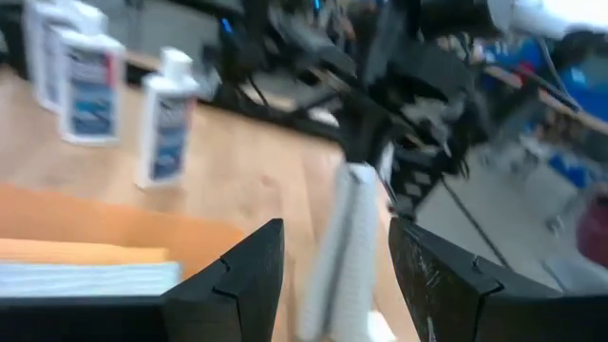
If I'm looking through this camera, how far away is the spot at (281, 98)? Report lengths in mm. It's roughly 800 mm from the lens.
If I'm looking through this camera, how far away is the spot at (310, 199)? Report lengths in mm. It's roughly 522 mm from the lens.
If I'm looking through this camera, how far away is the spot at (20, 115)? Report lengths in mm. It's roughly 433 mm from the lens.
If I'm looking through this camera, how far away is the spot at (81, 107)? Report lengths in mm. It's roughly 400 mm from the lens.
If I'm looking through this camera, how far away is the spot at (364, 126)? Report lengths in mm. It's roughly 294 mm from the lens.
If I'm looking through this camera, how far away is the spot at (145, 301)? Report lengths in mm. It's roughly 35 mm from the lens.
